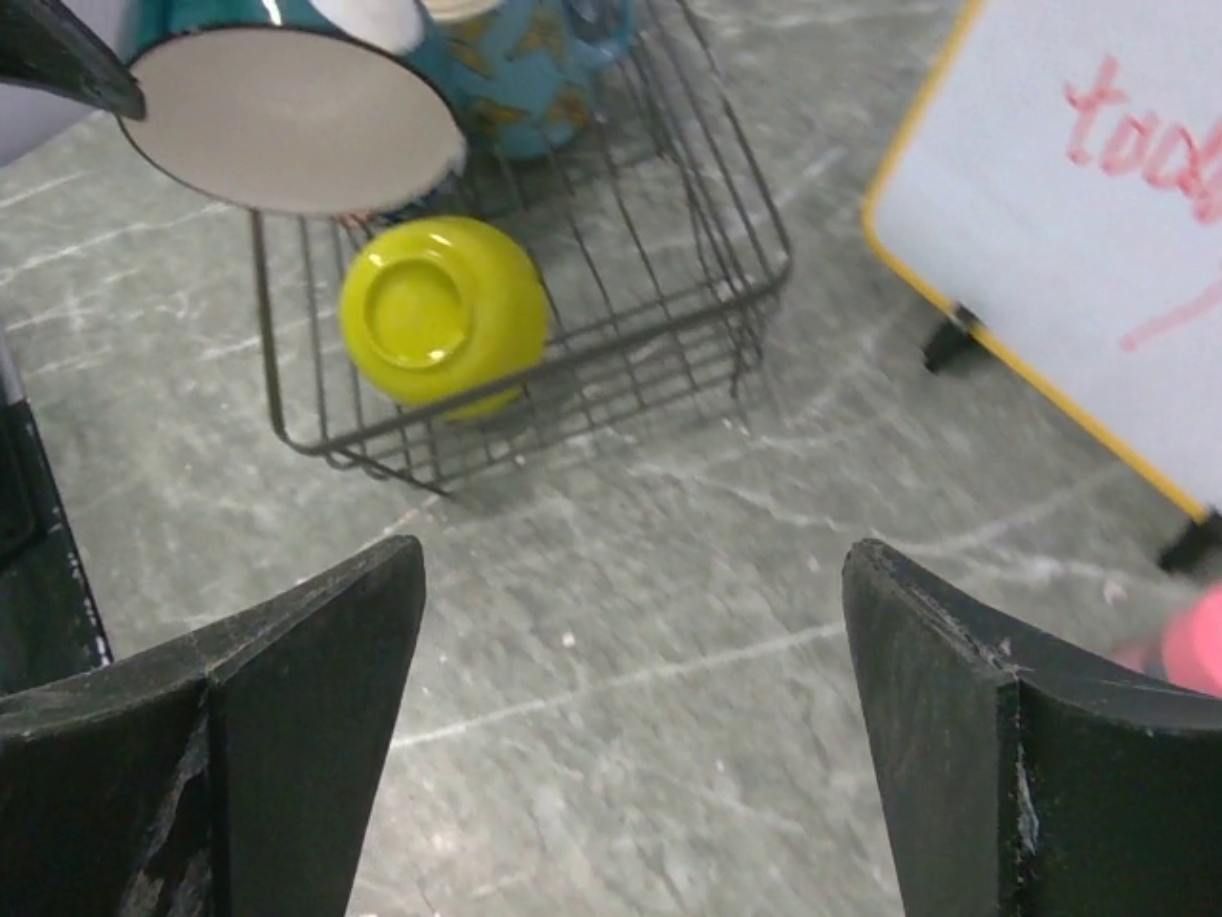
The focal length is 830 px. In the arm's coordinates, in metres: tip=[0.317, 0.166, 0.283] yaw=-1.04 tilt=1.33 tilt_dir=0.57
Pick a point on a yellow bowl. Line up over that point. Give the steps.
Yellow bowl: pixel (443, 304)
Spot straight below the gripper: (751, 745)
Error right in the image ≈ -0.138 m
Error up in the image ≈ 0.203 m
Image right, in the arm's axes = (cos(yaw), sin(yaw)) = (cos(-1.04), sin(-1.04)) = (0.506, -0.862)
Image up, in the arm's axes = (-sin(yaw), cos(yaw)) = (0.862, 0.506)
Move = error right · image right + error up · image up = -0.138 · (0.506, -0.862) + 0.203 · (0.862, 0.506) = (0.105, 0.222) m
Target = tip + move = (0.317, 0.166) + (0.105, 0.222) = (0.422, 0.388) m
Length of the move = √(0.105² + 0.222²) = 0.246 m
Lined up to begin with (within 0.02 m)? 0.246 ≥ 0.02, so no
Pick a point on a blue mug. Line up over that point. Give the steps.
Blue mug: pixel (527, 62)
Spot straight below the gripper: (751, 745)
Error right in the image ≈ -0.105 m
Error up in the image ≈ 0.368 m
Image right, in the arm's axes = (cos(yaw), sin(yaw)) = (cos(-1.04), sin(-1.04)) = (0.506, -0.862)
Image up, in the arm's axes = (-sin(yaw), cos(yaw)) = (0.862, 0.506)
Move = error right · image right + error up · image up = -0.105 · (0.506, -0.862) + 0.368 · (0.862, 0.506) = (0.264, 0.277) m
Target = tip + move = (0.317, 0.166) + (0.264, 0.277) = (0.581, 0.443) m
Length of the move = √(0.264² + 0.277²) = 0.383 m
Lined up to begin with (within 0.02 m)? 0.383 ≥ 0.02, so no
